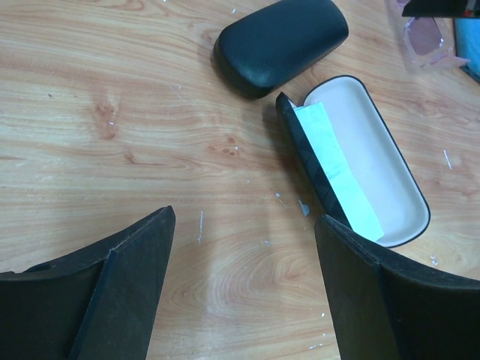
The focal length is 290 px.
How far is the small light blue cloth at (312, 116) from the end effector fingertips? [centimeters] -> 14.4 centimeters
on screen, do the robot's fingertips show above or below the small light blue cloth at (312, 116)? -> below
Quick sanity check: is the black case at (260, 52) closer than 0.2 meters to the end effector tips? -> yes
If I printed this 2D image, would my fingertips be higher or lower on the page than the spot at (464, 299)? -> higher
